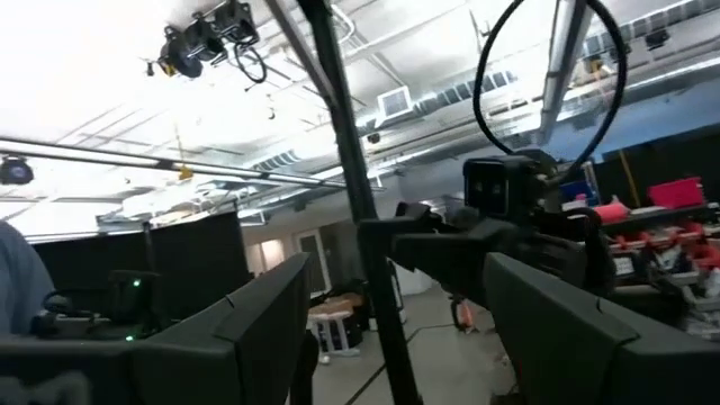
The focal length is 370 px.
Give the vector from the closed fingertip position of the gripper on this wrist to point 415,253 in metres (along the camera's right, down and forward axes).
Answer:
(0.023, 0.012, 0.115)

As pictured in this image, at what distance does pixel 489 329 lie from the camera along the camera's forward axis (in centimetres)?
269.9

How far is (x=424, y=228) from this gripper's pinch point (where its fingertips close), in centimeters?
14.1

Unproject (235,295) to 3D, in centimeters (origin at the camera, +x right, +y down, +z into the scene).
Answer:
(-2.6, 1.9, 7.5)

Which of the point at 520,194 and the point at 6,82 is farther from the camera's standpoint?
the point at 6,82

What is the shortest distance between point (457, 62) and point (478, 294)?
3.870 meters

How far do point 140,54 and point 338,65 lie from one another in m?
2.713

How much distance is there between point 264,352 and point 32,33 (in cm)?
320.2

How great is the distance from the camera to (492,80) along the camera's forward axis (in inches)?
145.07

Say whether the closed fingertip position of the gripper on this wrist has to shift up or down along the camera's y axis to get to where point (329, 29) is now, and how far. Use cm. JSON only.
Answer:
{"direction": "up", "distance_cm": 33.7}

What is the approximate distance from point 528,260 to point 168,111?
12.831 ft

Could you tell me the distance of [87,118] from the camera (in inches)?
129.55

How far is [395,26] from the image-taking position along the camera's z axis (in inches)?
118.46

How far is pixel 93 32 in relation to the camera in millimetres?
2371

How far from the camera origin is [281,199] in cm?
544.8

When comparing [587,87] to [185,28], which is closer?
[185,28]

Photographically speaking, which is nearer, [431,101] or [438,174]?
[431,101]

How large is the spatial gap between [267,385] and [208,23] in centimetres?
283.4

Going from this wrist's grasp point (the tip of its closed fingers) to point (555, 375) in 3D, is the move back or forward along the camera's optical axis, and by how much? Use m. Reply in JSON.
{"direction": "back", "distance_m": 0.036}

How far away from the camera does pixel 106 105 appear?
3.154 metres

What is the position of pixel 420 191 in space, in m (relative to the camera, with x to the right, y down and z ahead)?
(0.845, -0.177, 5.218)

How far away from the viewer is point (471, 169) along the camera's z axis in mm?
297

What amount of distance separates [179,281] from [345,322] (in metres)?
3.304

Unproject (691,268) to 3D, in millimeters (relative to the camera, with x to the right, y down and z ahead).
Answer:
(1509, 293, 1646)

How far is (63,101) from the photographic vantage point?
2.992 metres

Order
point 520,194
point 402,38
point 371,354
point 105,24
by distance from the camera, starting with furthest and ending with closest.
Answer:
point 371,354 → point 402,38 → point 105,24 → point 520,194

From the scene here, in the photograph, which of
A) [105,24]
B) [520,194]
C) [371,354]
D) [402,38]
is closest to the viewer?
[520,194]
